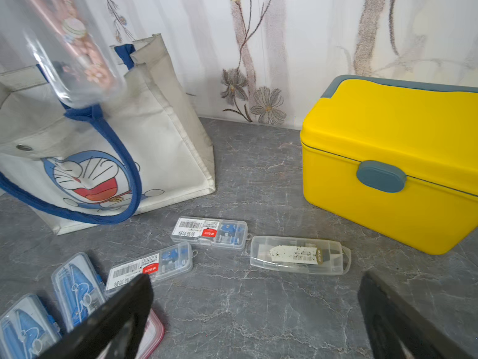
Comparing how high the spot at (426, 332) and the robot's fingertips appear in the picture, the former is lower.
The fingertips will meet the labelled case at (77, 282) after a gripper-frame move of 27.0 cm to the left, 20.2 cm down and 14.9 cm forward.
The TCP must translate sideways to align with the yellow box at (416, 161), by 16.0 cm to the right.
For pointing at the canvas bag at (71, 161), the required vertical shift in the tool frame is down.
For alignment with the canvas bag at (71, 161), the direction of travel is left.
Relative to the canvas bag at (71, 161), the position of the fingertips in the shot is lower.
